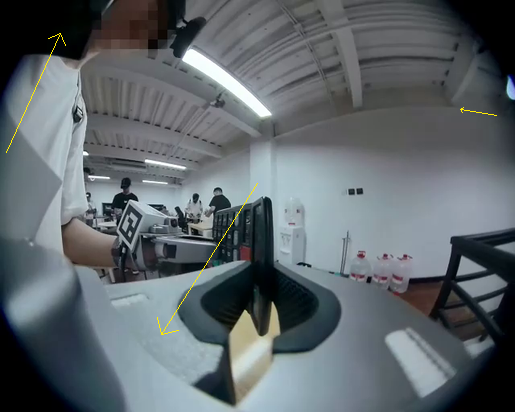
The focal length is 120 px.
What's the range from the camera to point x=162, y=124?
1.83 m
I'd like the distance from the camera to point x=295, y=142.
1.93 m
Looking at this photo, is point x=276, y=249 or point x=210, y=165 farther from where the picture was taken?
point x=210, y=165
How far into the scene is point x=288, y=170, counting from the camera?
2.04 m
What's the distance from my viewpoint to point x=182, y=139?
2.02 m
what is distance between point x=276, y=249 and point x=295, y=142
1.88 m
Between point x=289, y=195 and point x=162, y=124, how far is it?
2.92 m
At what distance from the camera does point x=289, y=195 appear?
2.02 m
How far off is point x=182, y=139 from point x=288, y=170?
2.15 m
